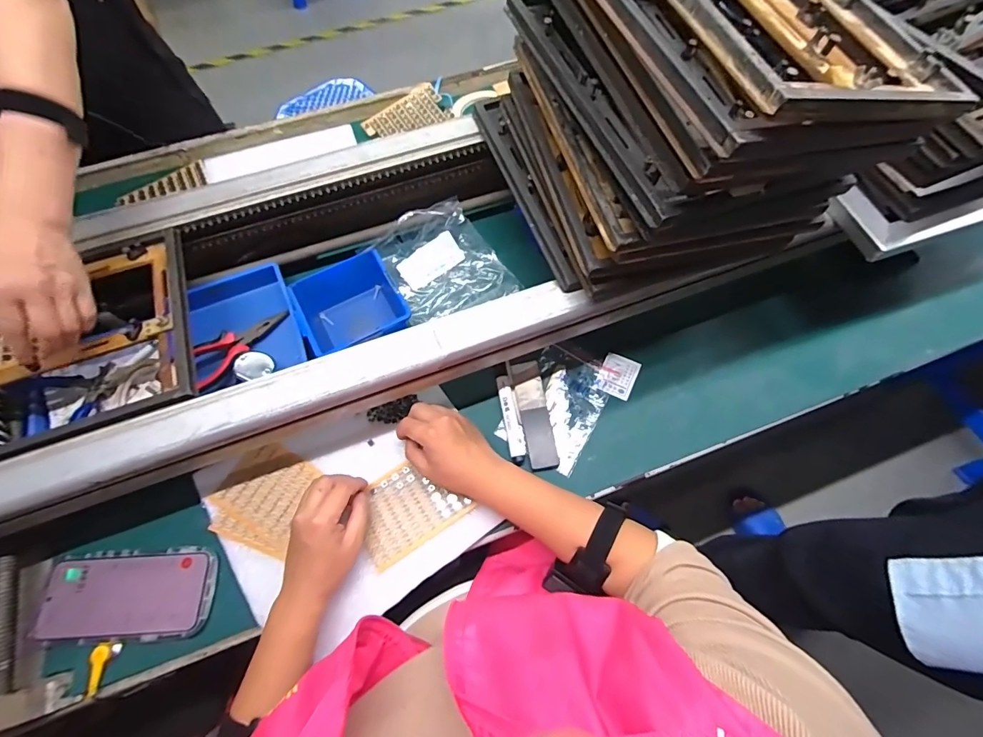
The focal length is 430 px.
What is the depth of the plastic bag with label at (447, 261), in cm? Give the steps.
Opposite edges: (415, 210), (465, 309)
Real size across the line of sight ≈ 14.8 cm
Apparent size = √((465 - 415)² + (309 - 210)²) = 111 px
Depth = focal length × real size / apparent size = 430 × 14.8 / 111 = 57.3 cm
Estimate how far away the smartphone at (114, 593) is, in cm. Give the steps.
Opposite edges: (42, 602), (214, 591)
Real size across the line of sight ≈ 17.4 cm
Apparent size = √((214 - 42)² + (602 - 591)²) = 172 px
Depth = focal length × real size / apparent size = 430 × 17.4 / 172 = 43.5 cm
